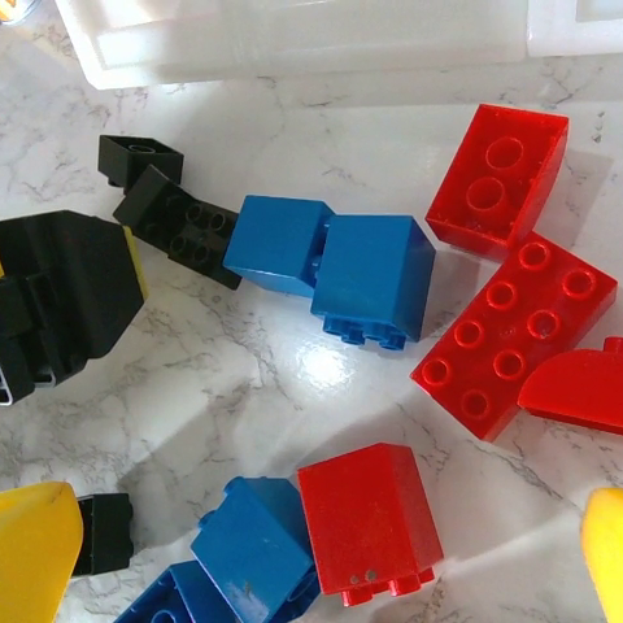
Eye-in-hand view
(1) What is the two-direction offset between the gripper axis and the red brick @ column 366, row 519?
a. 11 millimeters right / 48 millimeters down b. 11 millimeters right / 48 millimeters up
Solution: a.
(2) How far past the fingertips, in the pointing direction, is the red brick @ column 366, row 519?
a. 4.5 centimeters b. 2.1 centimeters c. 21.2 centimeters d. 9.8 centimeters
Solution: a.
